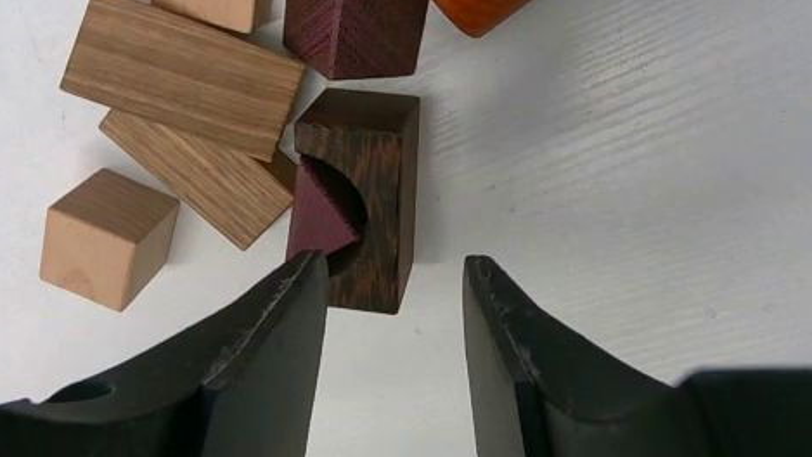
Relative to the photo, should the dark arch block at <378, 218> be pushed down or up so it arrives at the wood blocks at <184, 73>?
Answer: up
Answer right or left: which side of the gripper is the wood blocks at <184, 73> on in the image?
Answer: left
do the fingertips overshoot the dark arch block at <378, 218> when the gripper goes 20 mm forward?
Answer: no
If the wood blocks at <184, 73> were picked up and set down at the dark arch block at <378, 218>, which way would it have moved across the image: left or right?
Answer: right
